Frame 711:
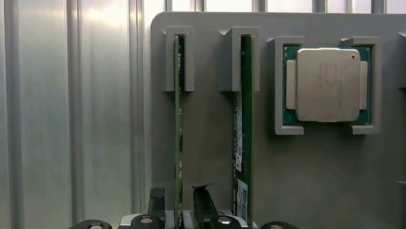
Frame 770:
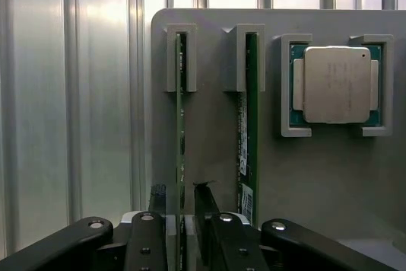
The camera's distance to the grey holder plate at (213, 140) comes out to 17.9 centimetres.
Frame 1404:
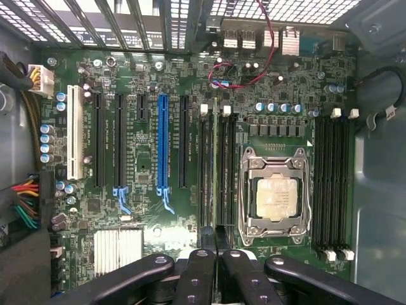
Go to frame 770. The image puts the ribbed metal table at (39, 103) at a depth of 18.3 centimetres.
